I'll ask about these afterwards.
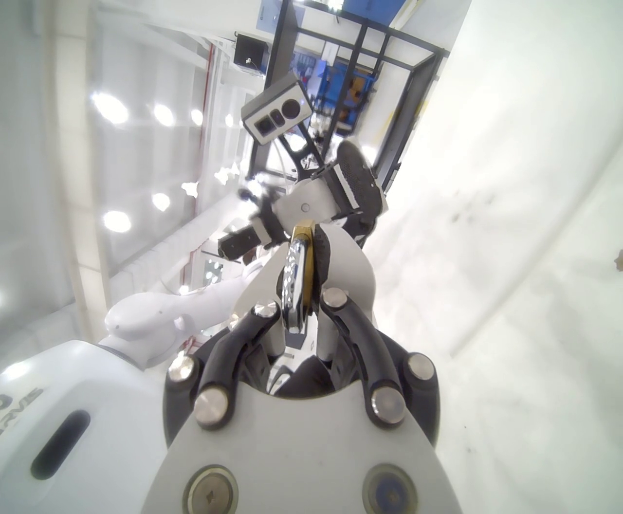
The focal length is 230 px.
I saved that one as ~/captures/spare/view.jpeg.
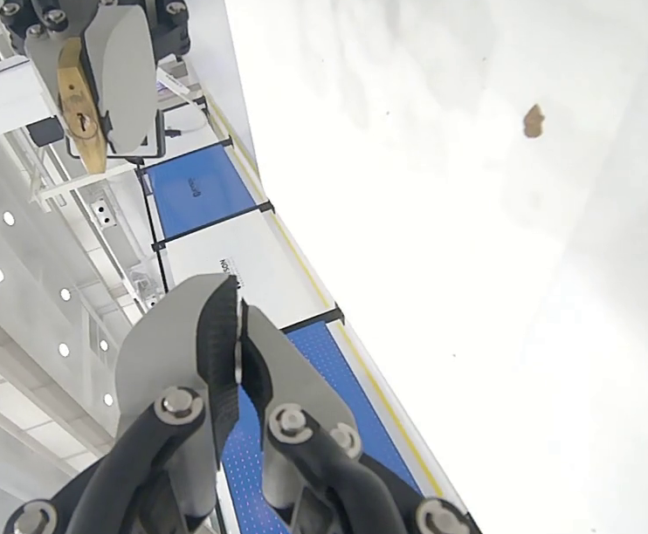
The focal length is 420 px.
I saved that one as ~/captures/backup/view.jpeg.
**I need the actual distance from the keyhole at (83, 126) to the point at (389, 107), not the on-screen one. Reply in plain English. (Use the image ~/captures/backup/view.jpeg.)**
approx 21.4 centimeters

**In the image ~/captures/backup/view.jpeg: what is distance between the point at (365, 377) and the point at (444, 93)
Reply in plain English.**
My estimate is 236.7 centimeters.

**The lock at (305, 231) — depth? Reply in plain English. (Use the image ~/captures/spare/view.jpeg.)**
Roughly 11.9 centimeters.

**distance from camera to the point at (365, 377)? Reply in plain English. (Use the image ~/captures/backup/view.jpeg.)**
About 249.2 centimeters from the camera.

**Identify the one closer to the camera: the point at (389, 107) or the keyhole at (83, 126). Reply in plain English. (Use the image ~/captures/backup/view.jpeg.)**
The keyhole at (83, 126) is in front.

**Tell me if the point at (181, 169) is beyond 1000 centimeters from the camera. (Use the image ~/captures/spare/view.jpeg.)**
No.

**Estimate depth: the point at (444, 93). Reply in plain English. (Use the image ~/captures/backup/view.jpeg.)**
Around 25.3 centimeters.

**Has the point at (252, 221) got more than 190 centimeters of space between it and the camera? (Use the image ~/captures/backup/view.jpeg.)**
Yes.

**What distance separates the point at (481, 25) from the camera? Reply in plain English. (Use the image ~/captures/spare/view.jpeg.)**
It's about 31.3 centimeters away.

